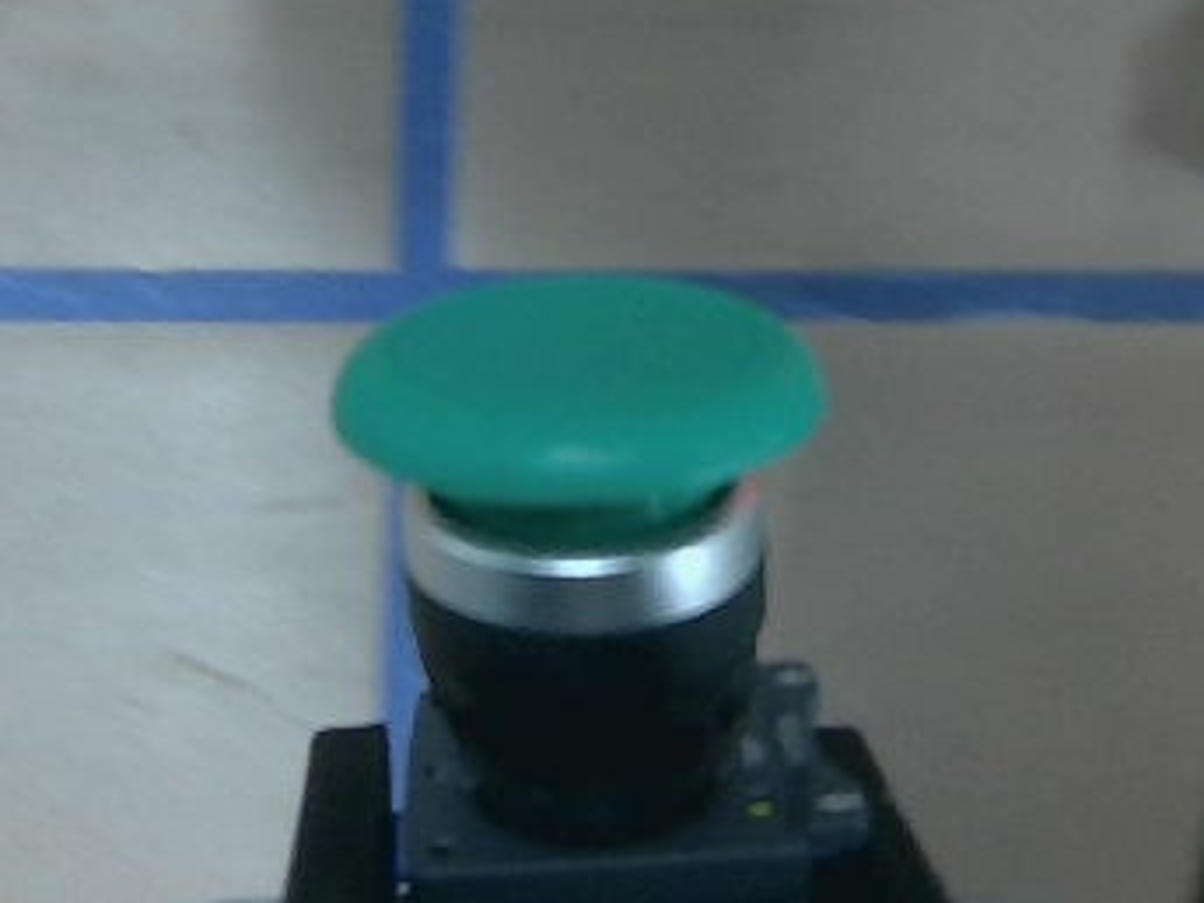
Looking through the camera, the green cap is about 13.3cm away.
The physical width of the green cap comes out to 4.2cm.
